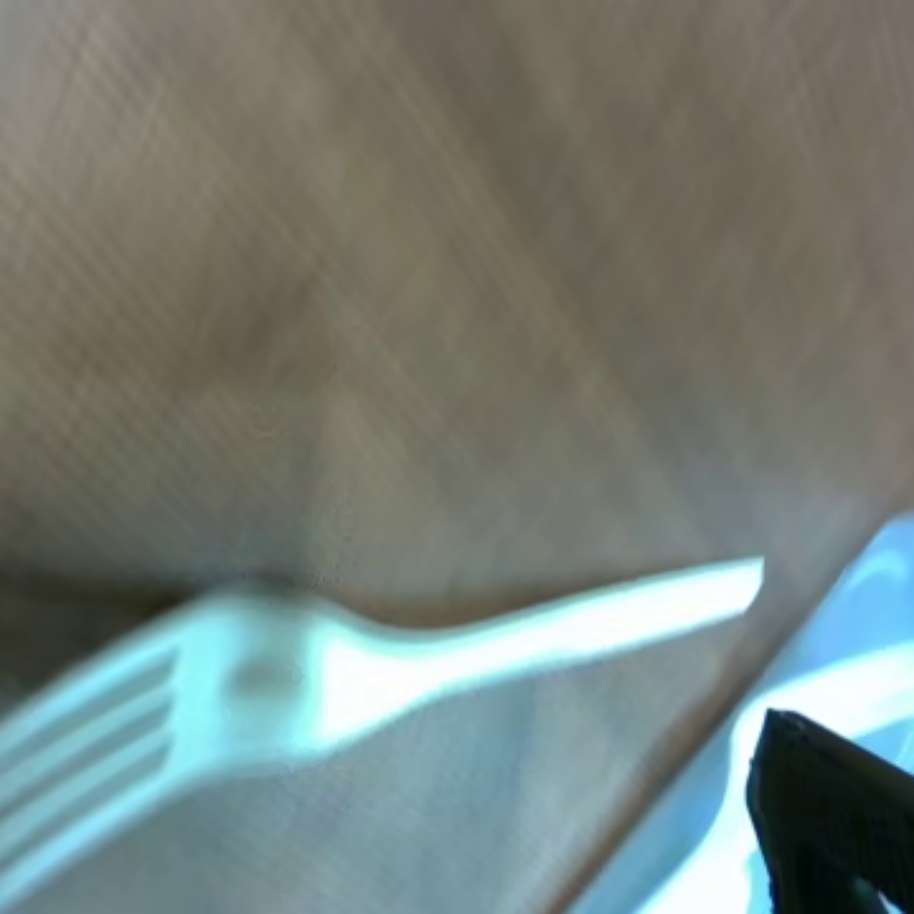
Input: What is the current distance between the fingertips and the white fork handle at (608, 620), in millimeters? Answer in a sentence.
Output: The straight-line distance between the gripper tips and the white fork handle at (608, 620) is 83 millimeters.
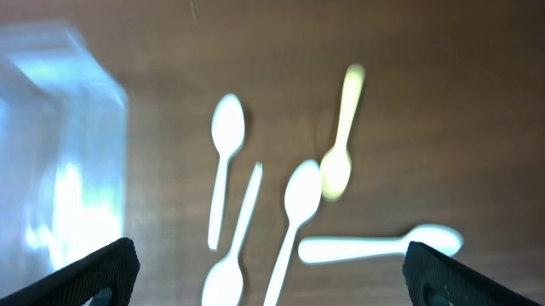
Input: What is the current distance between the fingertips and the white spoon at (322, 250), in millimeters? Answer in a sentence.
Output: The straight-line distance between the gripper tips and the white spoon at (322, 250) is 214 millimeters.
